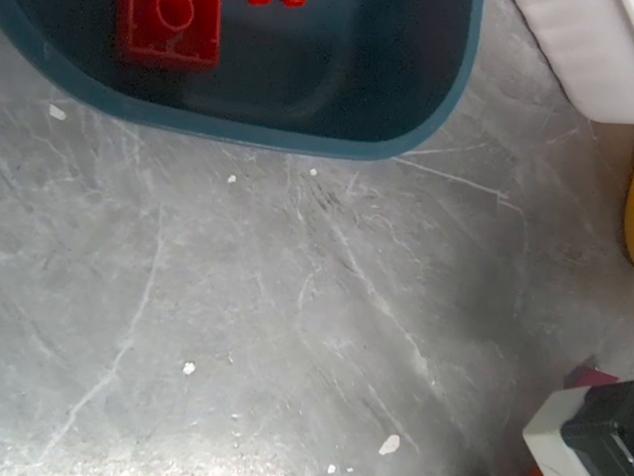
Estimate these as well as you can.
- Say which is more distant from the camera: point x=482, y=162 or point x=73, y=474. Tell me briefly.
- That's point x=482, y=162.
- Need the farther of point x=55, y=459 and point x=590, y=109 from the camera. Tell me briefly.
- Point x=590, y=109 is deeper.
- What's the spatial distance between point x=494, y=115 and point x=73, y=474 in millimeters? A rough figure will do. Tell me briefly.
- 254 mm
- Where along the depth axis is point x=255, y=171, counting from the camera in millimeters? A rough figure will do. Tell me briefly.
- Roughly 227 mm.
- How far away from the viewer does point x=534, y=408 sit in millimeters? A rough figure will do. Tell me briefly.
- The camera is 340 mm from point x=534, y=408.
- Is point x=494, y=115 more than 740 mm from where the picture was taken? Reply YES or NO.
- NO
